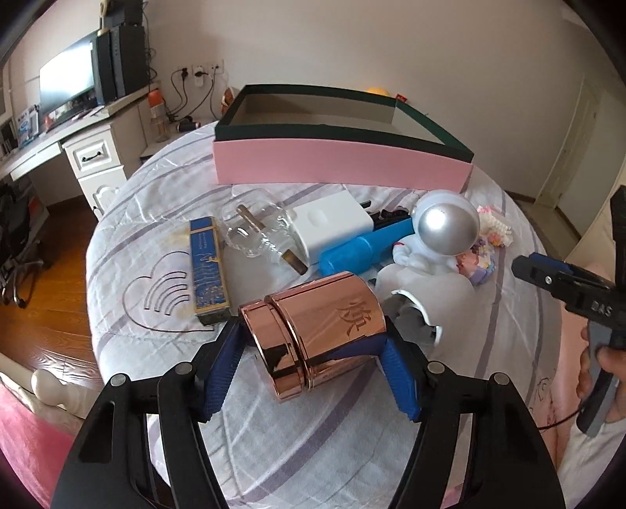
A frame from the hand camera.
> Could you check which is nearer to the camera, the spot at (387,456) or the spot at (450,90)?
The spot at (387,456)
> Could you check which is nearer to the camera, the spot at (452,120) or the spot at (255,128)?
The spot at (255,128)
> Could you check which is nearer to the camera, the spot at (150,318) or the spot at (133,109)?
The spot at (150,318)
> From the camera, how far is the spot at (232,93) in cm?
102.5 centimetres
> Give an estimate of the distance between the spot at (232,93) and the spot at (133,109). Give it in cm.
54.0 centimetres
